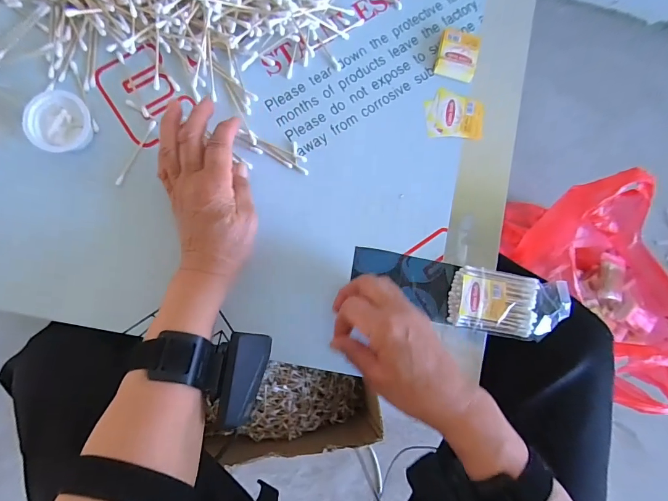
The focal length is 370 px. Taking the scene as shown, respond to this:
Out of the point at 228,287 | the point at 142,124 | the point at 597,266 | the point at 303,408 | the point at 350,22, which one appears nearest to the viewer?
the point at 228,287

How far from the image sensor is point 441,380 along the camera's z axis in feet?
0.91

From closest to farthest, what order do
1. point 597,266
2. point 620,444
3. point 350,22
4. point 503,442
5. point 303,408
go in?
point 503,442 < point 350,22 < point 303,408 < point 597,266 < point 620,444

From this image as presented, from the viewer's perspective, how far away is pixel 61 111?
1.058 ft

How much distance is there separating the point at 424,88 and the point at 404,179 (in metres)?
0.10

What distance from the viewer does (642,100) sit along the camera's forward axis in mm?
985

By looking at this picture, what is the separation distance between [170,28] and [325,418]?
681 millimetres

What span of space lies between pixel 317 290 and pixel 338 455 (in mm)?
598

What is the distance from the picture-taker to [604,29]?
3.202ft

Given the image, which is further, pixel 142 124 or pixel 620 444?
pixel 620 444

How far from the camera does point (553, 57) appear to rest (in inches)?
40.58

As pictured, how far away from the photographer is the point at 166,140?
310 mm

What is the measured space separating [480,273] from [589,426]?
16.6cm

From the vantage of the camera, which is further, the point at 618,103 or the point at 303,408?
the point at 618,103

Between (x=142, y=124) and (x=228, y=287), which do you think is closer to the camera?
(x=228, y=287)

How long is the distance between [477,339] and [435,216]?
131 mm

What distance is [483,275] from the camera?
0.38 m

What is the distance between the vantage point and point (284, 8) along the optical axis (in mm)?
348

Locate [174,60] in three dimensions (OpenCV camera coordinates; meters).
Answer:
(-0.158, -0.187, 0.363)

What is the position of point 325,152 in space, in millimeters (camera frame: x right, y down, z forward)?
(-9, -99, 379)

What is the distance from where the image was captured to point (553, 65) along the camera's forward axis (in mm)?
1037

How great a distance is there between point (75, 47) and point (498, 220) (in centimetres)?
45.0

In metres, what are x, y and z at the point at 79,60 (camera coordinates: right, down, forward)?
(-0.244, -0.181, 0.348)
